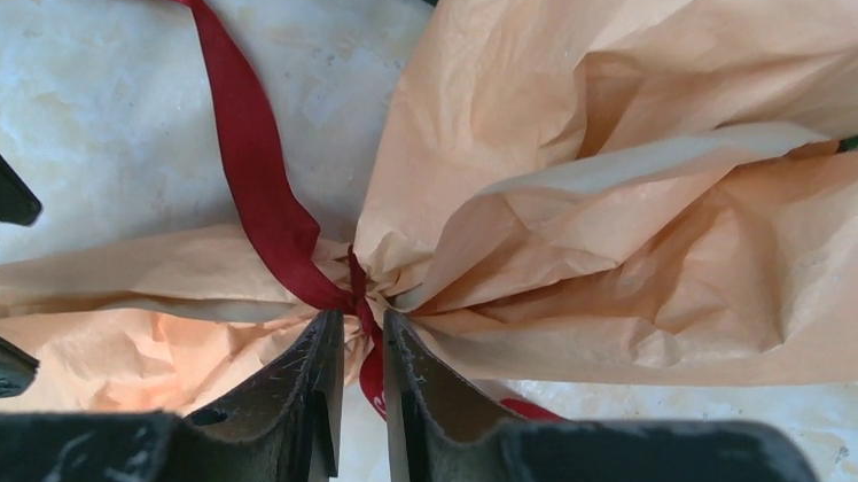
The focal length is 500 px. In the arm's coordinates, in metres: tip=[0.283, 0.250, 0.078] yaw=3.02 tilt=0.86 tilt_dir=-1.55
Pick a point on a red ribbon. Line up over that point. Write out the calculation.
Red ribbon: pixel (280, 225)
Where the gripper would land: (365, 316)
Error right in the picture ≈ -0.035 m
Error up in the picture ≈ 0.029 m
Picture right, in the arm's axes = (cos(yaw), sin(yaw)) = (cos(3.02), sin(3.02)) = (-0.993, 0.121)
Picture up, in the arm's axes = (-sin(yaw), cos(yaw)) = (-0.121, -0.993)
Move = error right * picture right + error up * picture up = -0.035 * (-0.993, 0.121) + 0.029 * (-0.121, -0.993) = (0.031, -0.033) m
Target = tip + move = (0.283, 0.250) + (0.031, -0.033) = (0.314, 0.217) m
Distance to move = sqrt(0.031^2 + (-0.033)^2) = 0.045 m
Lined up before moving (within 0.02 m)? 0.045 >= 0.02, so no
